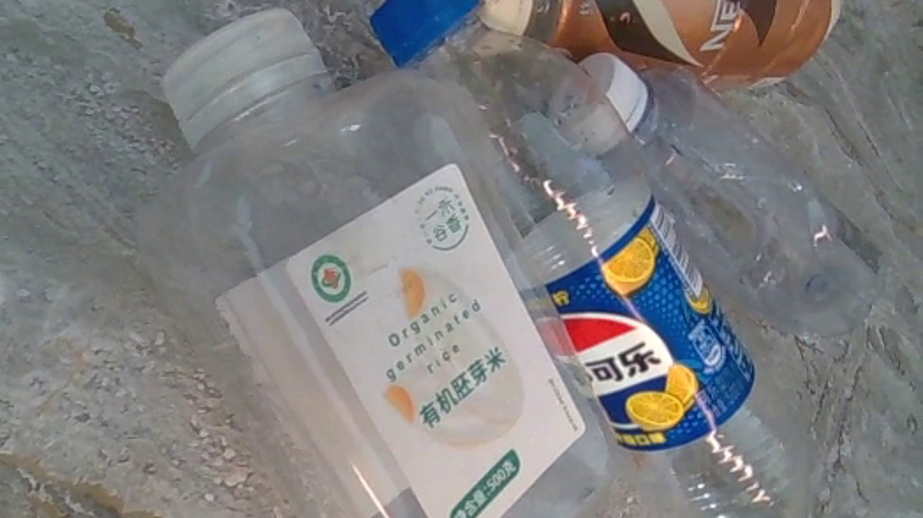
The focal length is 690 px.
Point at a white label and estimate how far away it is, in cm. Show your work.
Pixel: (407, 291)
Endpoints: (367, 213), (527, 489)
Apparent size = √((527 - 367)² + (489 - 213)²) = 319 px
Actual size ≈ 8.6 cm
Distance = focal length · actual size / apparent size = 690 · 8.6 / 319 = 18.6 cm
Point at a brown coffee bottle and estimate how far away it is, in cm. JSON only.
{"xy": [740, 9], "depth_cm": 25.4}
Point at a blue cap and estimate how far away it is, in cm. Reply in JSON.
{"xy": [432, 6], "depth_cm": 19.5}
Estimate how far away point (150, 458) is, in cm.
18.8
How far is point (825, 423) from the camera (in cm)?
37.7
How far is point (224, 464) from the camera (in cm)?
19.9
